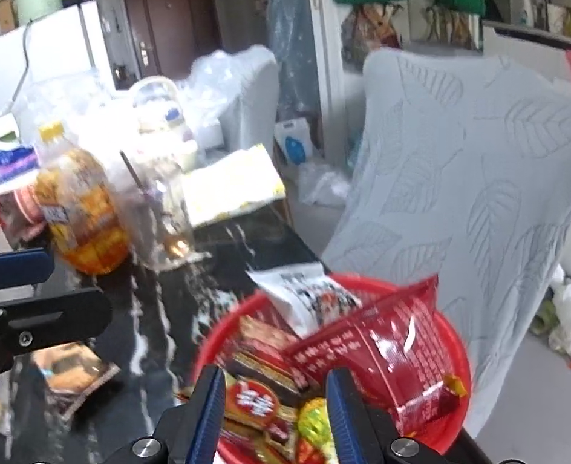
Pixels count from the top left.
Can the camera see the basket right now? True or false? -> True
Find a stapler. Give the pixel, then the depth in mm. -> I can't tell, because I don't see any stapler.
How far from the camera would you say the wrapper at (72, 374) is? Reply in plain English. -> The camera is separated from the wrapper at (72, 374) by 270 mm.
